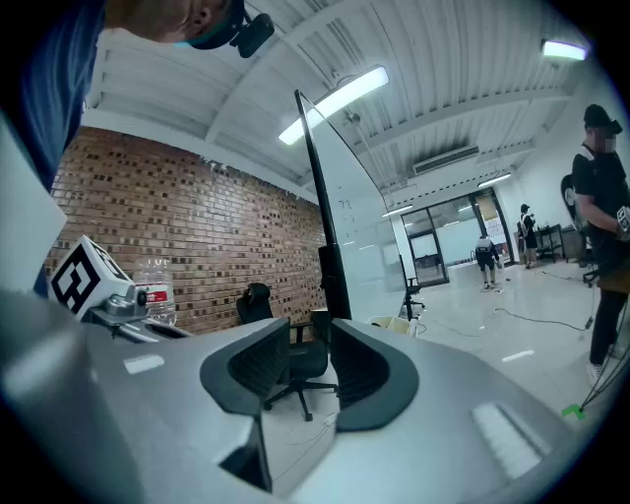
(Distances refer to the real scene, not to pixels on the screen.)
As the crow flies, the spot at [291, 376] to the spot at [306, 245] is 63.1 inches.
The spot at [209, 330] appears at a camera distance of 35.4 inches.
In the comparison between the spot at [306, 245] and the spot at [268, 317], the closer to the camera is the spot at [268, 317].
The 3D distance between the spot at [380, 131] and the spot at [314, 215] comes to 64.2 inches.
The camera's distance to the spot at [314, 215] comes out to 98.7 inches.
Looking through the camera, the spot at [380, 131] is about 63.0 inches away.
